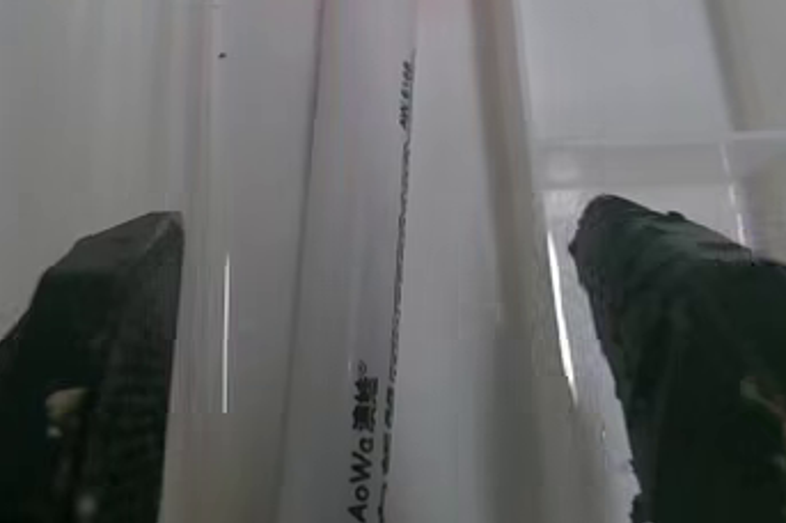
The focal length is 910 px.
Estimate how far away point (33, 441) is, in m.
0.064
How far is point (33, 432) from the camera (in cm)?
6.5
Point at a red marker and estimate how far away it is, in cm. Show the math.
Position in the image: (356, 297)
Endpoints: (296, 308), (398, 317)
Apparent size = sqrt((398 - 296)^2 + (317 - 308)^2) = 102 px
True size ≈ 1.5 cm
Depth = focal length * true size / apparent size = 910 * 1.5 / 102 = 13.4 cm
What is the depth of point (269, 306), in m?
0.134
